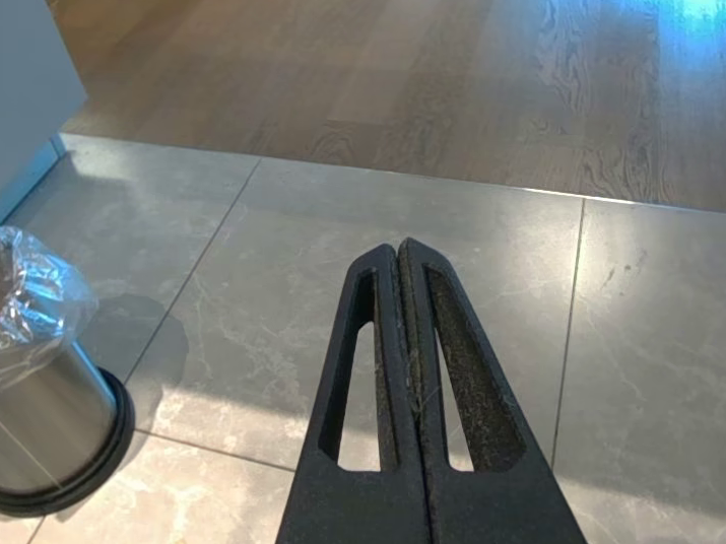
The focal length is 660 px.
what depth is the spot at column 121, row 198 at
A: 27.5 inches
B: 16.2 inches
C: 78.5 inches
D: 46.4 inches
D: 46.4 inches
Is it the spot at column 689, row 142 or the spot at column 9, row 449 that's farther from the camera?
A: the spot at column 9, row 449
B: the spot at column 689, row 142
B: the spot at column 689, row 142
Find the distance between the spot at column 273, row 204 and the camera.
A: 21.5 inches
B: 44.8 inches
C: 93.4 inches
B: 44.8 inches
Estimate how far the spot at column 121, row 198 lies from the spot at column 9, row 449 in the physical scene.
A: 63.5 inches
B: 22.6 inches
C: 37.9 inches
B: 22.6 inches
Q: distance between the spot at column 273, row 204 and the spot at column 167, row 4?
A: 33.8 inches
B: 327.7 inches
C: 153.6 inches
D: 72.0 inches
A: 33.8 inches
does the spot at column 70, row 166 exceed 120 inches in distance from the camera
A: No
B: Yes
A: No
